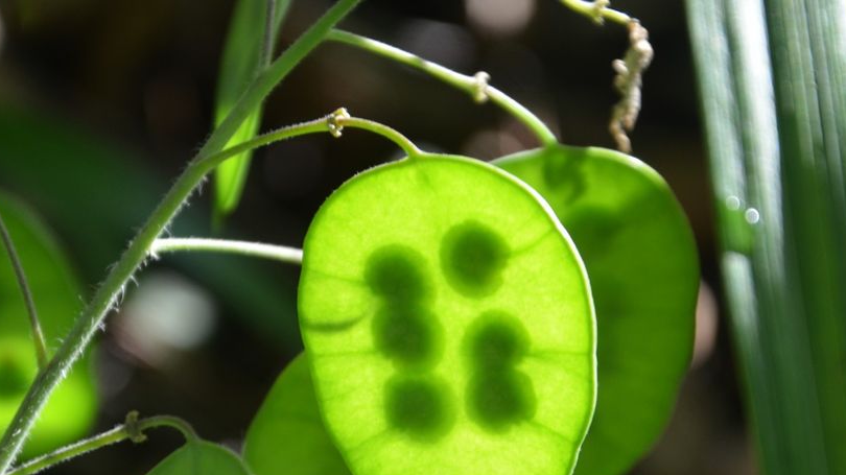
how long is the thing, the green stem @ (451, 79)

approx. 2.8 cm

Please work out how wide the curled tendril-like stem @ (630, 85) is.

approx. 0.4 cm

Find the distance between the curled tendril-like stem @ (630, 85) and the camera.

approx. 22.9 cm

